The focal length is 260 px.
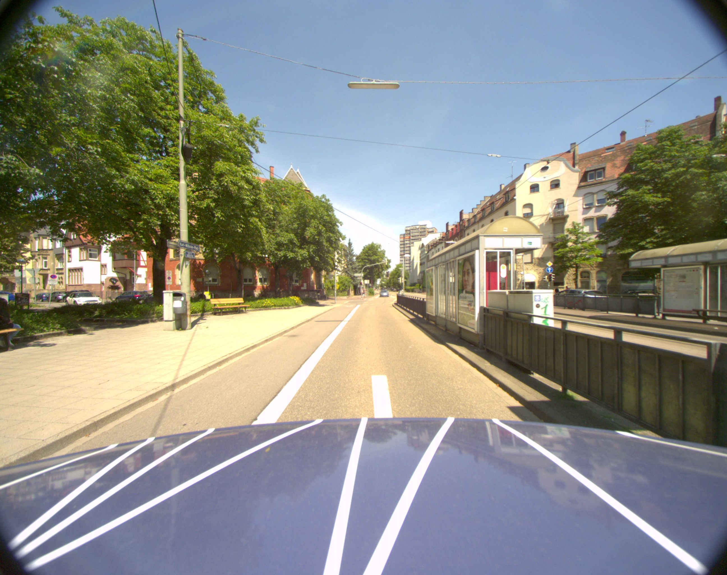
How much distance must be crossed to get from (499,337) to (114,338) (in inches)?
415

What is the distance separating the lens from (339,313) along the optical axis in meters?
17.7

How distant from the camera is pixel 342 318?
14.5m

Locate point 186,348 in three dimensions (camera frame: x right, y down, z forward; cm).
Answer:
(-481, 155, 688)

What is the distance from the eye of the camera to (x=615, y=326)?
34.2ft

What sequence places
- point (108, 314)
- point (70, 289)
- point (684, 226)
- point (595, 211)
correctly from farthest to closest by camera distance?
point (70, 289)
point (595, 211)
point (684, 226)
point (108, 314)

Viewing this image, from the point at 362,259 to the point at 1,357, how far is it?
5889 centimetres

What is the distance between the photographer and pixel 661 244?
18.1m

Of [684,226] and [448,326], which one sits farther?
[684,226]

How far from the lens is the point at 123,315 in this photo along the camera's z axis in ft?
37.4

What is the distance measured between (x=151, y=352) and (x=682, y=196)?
33.3m

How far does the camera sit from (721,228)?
14904mm

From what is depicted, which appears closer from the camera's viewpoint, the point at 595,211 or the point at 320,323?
the point at 320,323

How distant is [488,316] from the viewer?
530cm

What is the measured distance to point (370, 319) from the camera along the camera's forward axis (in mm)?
13514

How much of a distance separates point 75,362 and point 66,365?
21 cm

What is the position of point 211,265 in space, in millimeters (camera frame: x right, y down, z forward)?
(-19146, -3063, 31903)

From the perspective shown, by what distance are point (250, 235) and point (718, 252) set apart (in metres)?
20.0

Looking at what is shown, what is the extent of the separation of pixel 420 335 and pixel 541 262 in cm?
3761

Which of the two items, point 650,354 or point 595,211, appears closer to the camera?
point 650,354

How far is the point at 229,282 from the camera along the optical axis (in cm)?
3327

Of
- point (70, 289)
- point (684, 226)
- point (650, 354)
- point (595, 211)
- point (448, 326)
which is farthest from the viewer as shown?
point (70, 289)

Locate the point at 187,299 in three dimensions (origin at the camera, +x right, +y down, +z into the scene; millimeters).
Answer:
(-6049, 304, 8716)
